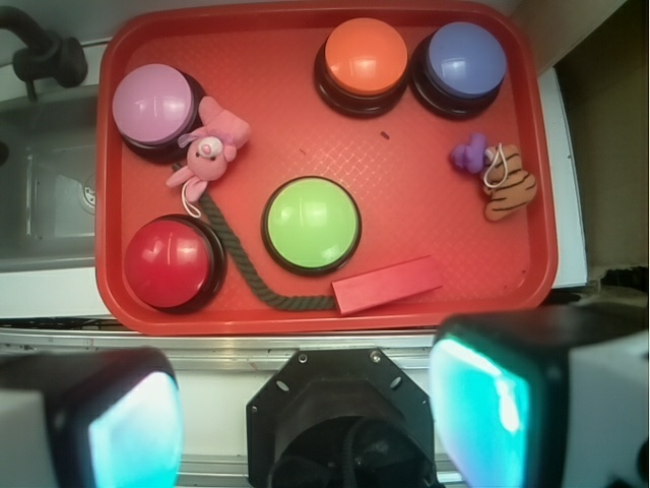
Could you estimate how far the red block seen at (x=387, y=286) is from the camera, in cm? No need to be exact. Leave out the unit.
29
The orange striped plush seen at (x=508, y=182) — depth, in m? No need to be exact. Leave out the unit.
0.28
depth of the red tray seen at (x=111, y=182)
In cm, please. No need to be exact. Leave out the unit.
29
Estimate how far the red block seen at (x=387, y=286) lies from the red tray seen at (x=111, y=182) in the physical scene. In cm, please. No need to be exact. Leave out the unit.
26
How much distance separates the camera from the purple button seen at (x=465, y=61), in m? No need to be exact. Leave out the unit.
0.28
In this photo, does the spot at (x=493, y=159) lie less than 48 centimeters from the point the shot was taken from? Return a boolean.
true
